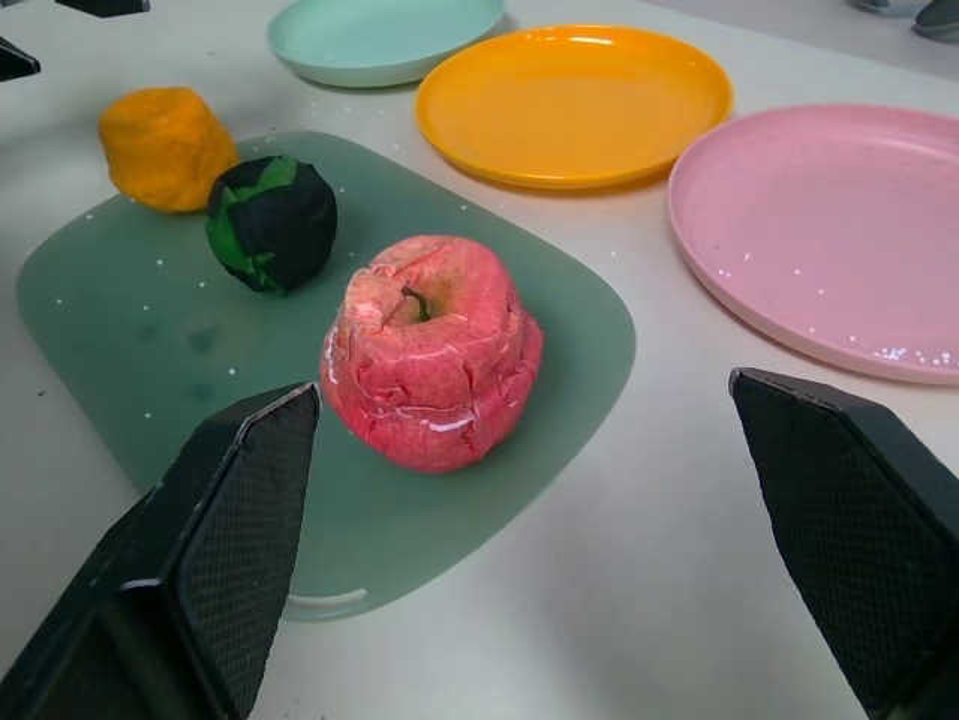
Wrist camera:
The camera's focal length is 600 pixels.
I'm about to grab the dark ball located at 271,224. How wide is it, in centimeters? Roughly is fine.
6 centimeters
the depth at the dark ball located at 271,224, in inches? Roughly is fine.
10 inches
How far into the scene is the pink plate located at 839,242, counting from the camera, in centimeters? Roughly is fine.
28 centimeters
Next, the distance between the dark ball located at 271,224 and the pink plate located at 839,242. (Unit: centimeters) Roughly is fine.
27 centimeters
